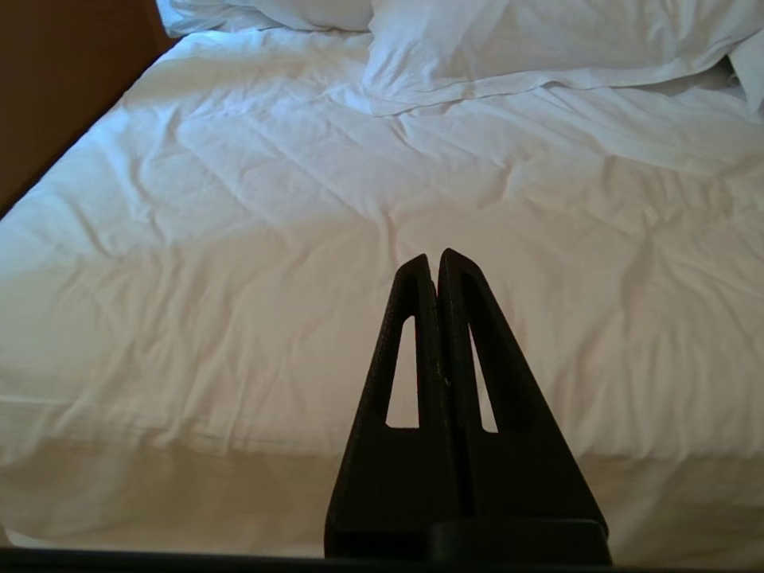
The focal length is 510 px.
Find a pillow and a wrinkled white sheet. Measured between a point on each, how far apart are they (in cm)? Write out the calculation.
Pillow: at (457, 48), depth ≈ 85.7 cm
Wrinkled white sheet: at (121, 375), depth ≈ 48.7 cm
Difference in the image plane ≈ 61.3 cm
Depth difference = 85.7 - 48.7 = 37.0 cm
Total distance = √(difference in the image plane² + depth difference²) = √(61.3² + 37.0²) = 71.6 cm
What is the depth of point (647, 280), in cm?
54.3
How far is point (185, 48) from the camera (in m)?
1.076
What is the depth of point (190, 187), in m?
0.688
